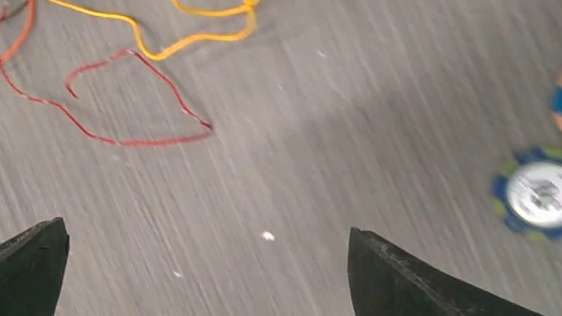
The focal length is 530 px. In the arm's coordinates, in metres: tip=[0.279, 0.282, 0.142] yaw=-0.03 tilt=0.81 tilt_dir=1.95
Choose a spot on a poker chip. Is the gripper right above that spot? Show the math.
Poker chip: at (547, 183)
Where the gripper would land: (307, 177)
Error right in the image ≈ 0.104 m
Error up in the image ≈ 0.004 m
Image right, in the arm's axes = (cos(yaw), sin(yaw)) = (cos(-0.03), sin(-0.03)) = (1.000, -0.030)
Image up, in the arm's axes = (-sin(yaw), cos(yaw)) = (0.030, 1.000)
Move = error right × image right + error up × image up = 0.104 × (1.000, -0.030) + 0.004 × (0.030, 1.000) = (0.104, 0.001) m
New position = tip + move = (0.279, 0.282) + (0.104, 0.001) = (0.383, 0.283) m
Length of the move = √(0.104² + 0.001²) = 0.104 m
Lined up (within 0.02 m)? 0.104 ≥ 0.02, so no
